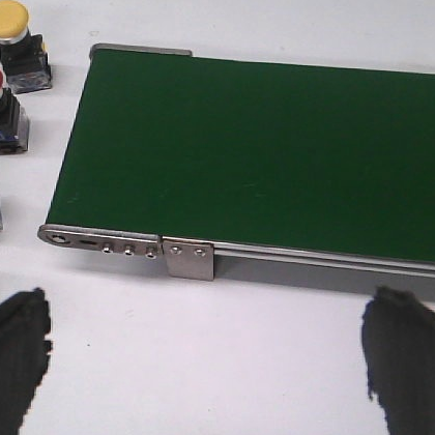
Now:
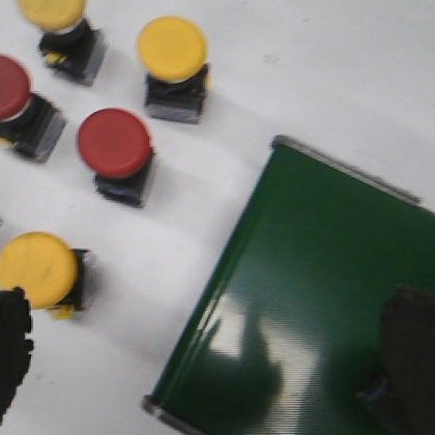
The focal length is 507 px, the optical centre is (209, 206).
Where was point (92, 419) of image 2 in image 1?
hidden
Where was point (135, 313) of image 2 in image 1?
[39, 220]
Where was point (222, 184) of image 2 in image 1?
hidden
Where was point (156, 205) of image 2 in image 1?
[35, 147]
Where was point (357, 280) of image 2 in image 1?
[168, 110]
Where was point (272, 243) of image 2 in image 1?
[104, 108]
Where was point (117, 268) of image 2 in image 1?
[18, 196]
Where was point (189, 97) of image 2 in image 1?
[32, 58]
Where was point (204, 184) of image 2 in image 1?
[68, 123]
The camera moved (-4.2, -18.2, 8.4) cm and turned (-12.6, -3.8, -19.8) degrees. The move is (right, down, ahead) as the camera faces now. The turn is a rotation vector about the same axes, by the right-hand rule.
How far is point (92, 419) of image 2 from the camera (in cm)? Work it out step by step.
Match in image 1: hidden, so can't triangulate
Estimated depth ~ 30.0 cm
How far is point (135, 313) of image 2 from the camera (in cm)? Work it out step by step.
Match in image 1: (39, 220)
Lens distortion: small
Corrected for the turn = (39, 220) rotated by (12.6, 3.8, 19.8) degrees = (95, 56)
Shift in y = 56 - 313 = -257 px
Pixels from centre = 56 - 206 = -150 px
Depth = (focal length * move down - pixels from centre * move ahead) / shift = (507 * (-18.2) - (-150) * 8.4) / (-257) = (-9227.4 - (-1260)) / (-257) = -7967.4 / (-257) = 31.0 cm
